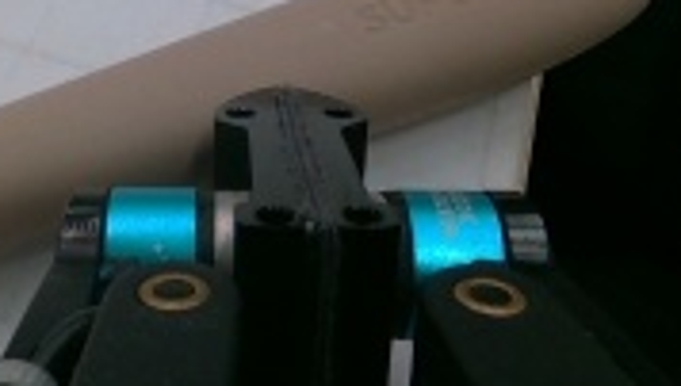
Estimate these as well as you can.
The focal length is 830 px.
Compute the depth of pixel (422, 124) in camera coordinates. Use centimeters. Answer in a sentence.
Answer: The picture puts pixel (422, 124) at a depth of 11.9 centimeters.
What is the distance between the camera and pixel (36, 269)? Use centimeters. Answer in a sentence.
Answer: In camera coordinates, pixel (36, 269) has a depth of 9.2 centimeters.
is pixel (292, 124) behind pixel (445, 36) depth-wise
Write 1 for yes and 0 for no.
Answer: 0
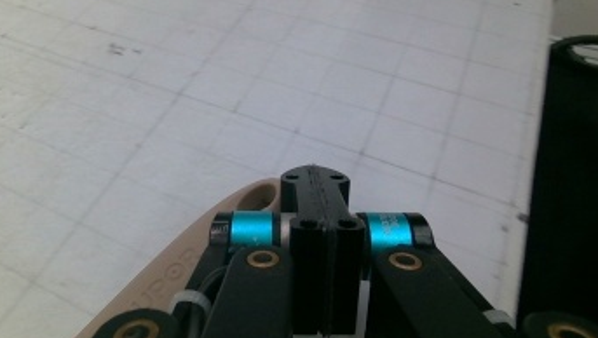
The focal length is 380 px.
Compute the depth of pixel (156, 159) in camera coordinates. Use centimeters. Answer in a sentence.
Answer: The picture puts pixel (156, 159) at a depth of 12.6 centimeters.
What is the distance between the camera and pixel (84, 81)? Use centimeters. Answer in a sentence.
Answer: In camera coordinates, pixel (84, 81) has a depth of 14.7 centimeters.
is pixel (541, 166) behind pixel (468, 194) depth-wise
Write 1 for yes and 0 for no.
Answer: 1
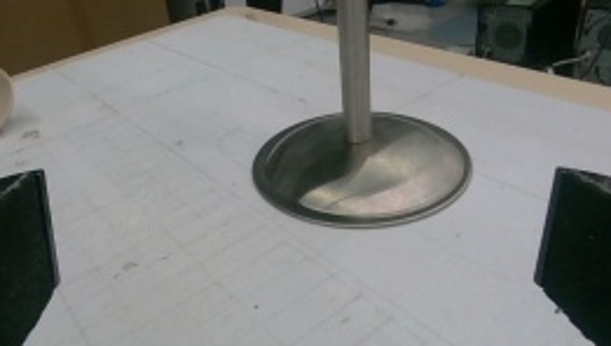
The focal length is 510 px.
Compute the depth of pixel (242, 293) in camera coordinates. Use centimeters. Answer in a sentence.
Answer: The picture puts pixel (242, 293) at a depth of 25.9 centimeters.
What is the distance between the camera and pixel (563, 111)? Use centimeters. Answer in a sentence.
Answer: In camera coordinates, pixel (563, 111) has a depth of 40.8 centimeters.
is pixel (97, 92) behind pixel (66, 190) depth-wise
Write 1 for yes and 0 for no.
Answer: 1
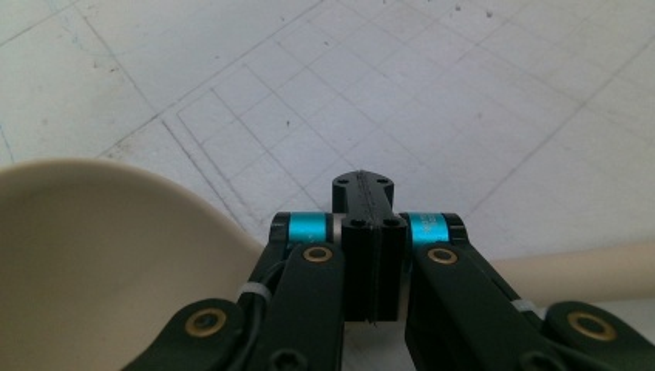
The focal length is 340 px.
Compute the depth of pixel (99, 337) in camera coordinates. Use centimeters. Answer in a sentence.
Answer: The picture puts pixel (99, 337) at a depth of 9.6 centimeters.
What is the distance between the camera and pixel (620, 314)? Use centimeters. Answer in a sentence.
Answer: In camera coordinates, pixel (620, 314) has a depth of 8.2 centimeters.
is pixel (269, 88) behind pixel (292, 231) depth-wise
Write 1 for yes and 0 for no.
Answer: 1
